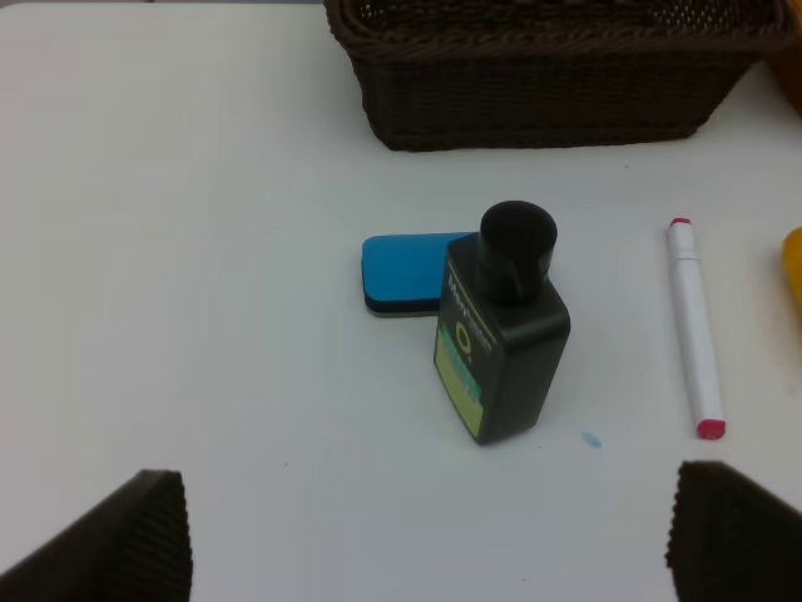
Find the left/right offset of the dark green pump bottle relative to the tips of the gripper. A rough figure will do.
Right by 0.04 meters
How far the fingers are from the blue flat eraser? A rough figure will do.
About 0.33 meters
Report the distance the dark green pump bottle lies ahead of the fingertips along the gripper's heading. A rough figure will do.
About 0.19 meters
